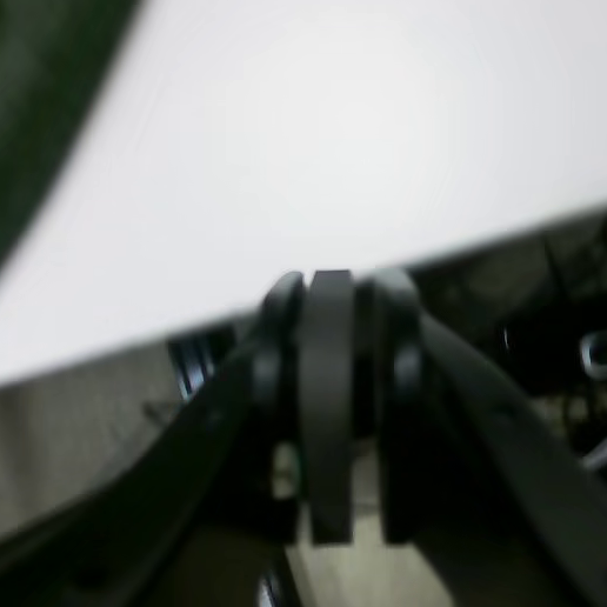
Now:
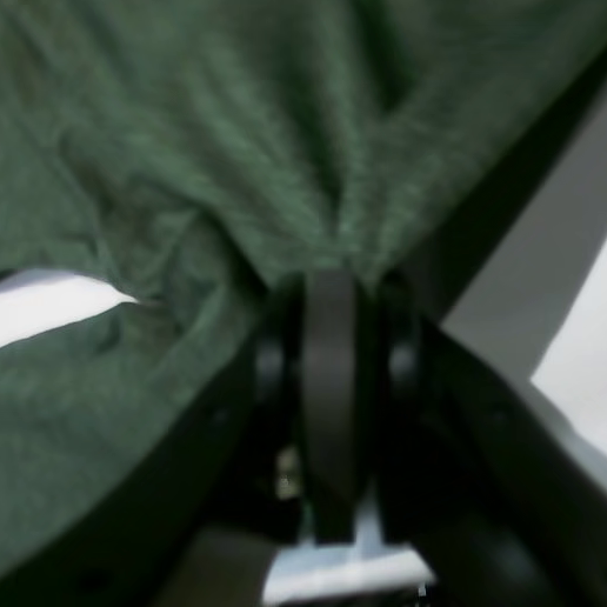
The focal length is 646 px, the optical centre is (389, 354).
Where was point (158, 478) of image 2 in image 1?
on the gripper
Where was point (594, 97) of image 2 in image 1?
out of view
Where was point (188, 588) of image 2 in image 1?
on the gripper
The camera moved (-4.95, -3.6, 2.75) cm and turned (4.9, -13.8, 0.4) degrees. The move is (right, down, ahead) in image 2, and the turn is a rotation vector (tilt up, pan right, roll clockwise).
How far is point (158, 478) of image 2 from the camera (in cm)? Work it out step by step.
In image 1: it moves with the camera, so can't triangulate
Depth ≈ 7.3 cm
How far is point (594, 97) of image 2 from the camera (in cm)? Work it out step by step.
In image 1: out of view, so can't triangulate
Depth ≈ 12.8 cm
